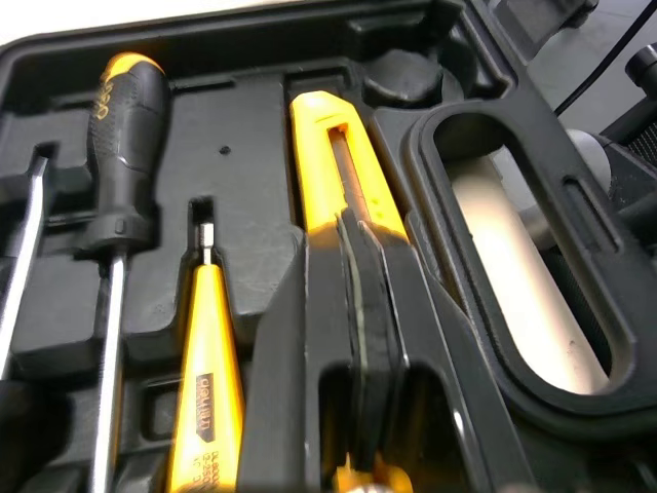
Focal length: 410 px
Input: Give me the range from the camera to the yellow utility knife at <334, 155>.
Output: 12.3 cm
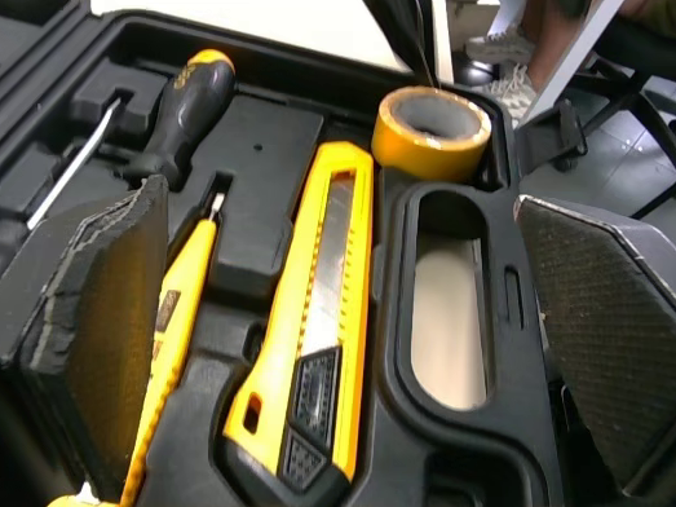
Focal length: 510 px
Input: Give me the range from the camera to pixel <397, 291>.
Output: 16.8 cm
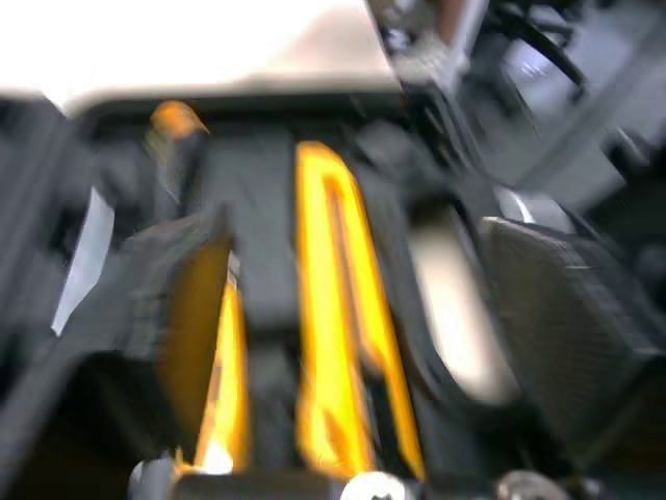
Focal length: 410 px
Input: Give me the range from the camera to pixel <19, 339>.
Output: 15.6 cm
